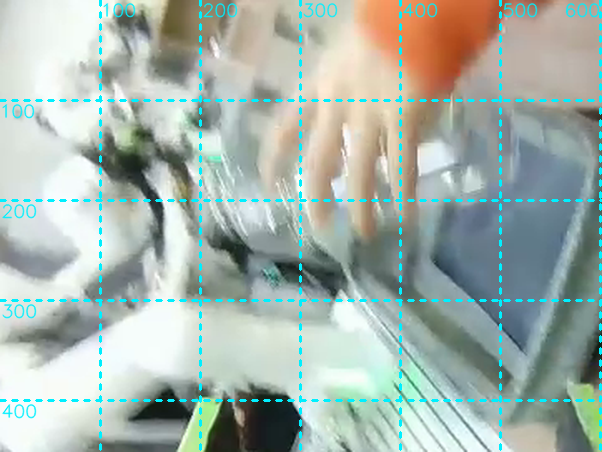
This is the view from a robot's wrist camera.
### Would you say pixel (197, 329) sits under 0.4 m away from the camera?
no

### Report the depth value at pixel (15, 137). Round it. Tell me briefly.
Around 3.9 m.

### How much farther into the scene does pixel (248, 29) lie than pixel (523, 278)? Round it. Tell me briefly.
Close to 1.8 m.

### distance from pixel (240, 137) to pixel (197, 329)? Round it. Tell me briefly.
The distance is about 1.4 m.

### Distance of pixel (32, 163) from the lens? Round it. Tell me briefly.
Approximately 4.0 m.

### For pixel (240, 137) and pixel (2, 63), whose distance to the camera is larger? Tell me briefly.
Pixel (2, 63) sits farther back.

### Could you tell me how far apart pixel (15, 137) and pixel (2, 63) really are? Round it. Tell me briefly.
Estimated: 0.5 m.

